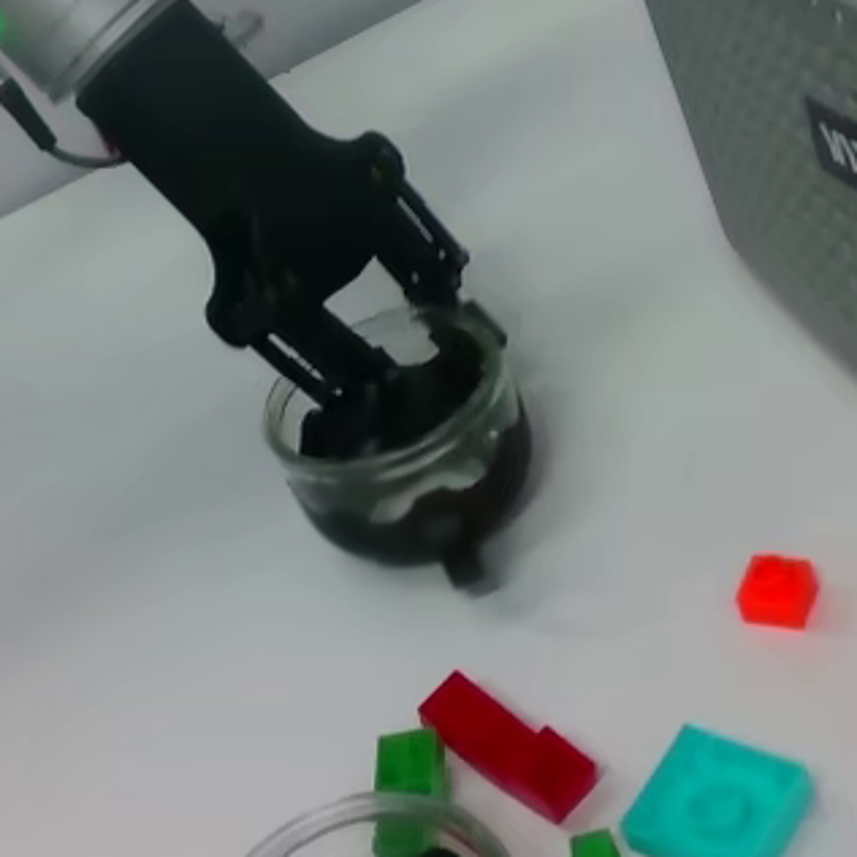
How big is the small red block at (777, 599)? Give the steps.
True span ~ 1.7 cm
Endpoints: (773, 624), (784, 557)
Span in pixels = sqrt((784 - 773)**2 + (624 - 557)**2) = 68 px
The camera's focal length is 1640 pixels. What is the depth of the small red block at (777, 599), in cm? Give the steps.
Distance from the camera = focal length * true span / span in pixels = 1640 * 1.7 / 68 = 41.0 cm
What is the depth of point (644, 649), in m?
0.433
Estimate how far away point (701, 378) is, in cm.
51.0
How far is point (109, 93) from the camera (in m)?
0.451
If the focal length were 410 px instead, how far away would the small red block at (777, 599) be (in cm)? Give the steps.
Distance from the camera = focal length * true span / span in pixels = 410 * 1.7 / 68 = 10.2 cm
